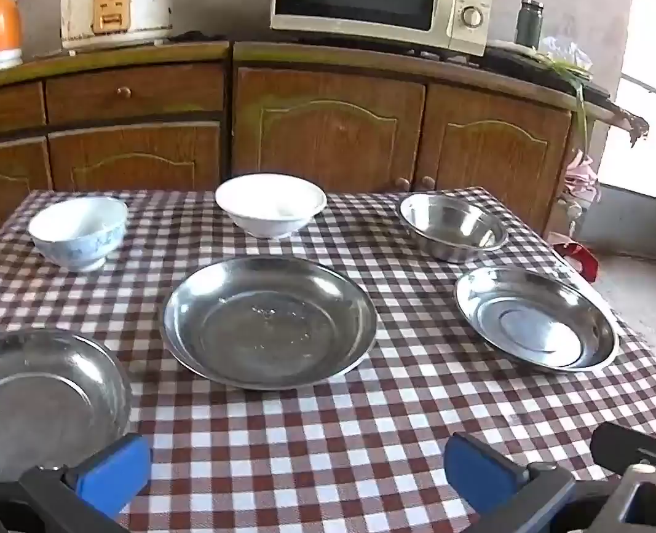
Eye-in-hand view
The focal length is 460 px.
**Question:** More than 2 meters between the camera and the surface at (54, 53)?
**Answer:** No

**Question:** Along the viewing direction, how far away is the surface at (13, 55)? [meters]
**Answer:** 0.821 meters

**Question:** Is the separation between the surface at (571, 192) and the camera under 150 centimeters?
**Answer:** Yes

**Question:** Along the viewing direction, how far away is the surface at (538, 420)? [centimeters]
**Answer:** 38.6 centimeters

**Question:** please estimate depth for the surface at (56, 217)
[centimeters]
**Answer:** 52.8 centimeters

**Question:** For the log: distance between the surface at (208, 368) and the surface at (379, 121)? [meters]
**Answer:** 0.674 meters

